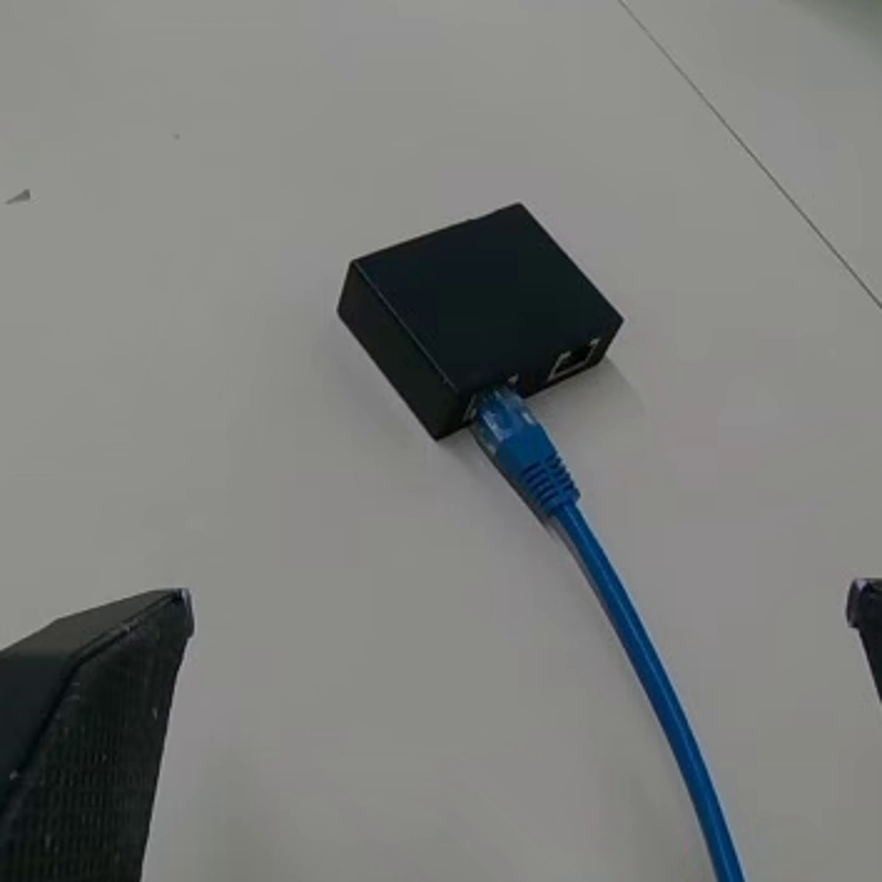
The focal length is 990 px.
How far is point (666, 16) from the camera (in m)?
0.37
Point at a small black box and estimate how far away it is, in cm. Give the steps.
Location: (469, 310)
Edges: (375, 360), (573, 266)
Span in pixels = √((573 - 375)² + (360 - 266)²) = 219 px
Physical span ≈ 5.3 cm
Distance from the camera = focal length · physical span / span in pixels = 990 · 5.3 / 219 = 24.0 cm
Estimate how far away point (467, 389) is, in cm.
21.2
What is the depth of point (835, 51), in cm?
38.1
